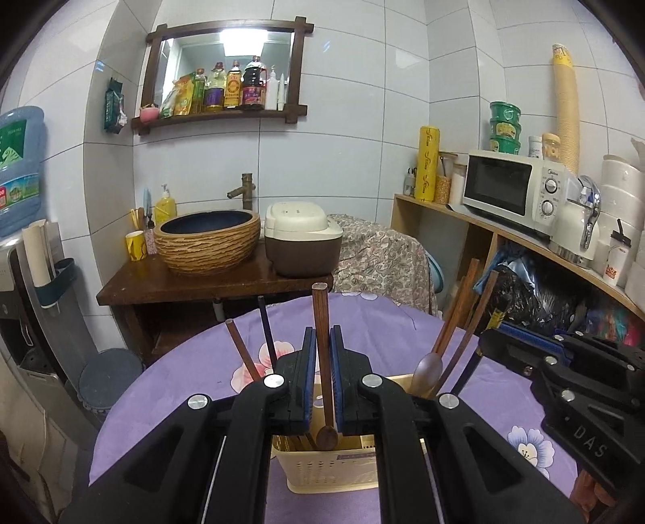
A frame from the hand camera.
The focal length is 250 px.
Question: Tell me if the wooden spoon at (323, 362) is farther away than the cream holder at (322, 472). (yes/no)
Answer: no

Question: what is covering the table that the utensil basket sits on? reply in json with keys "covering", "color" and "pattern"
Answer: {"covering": "tablecloth", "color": "purple", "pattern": "flowers"}

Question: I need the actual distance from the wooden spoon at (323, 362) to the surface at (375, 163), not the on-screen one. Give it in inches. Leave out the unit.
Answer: 46.9

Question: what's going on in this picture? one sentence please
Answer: black gripper arms reach over a table with a cream basket of utensils, in a white-tiled room with a basin, a mirror and a microwave on a wooden counter.

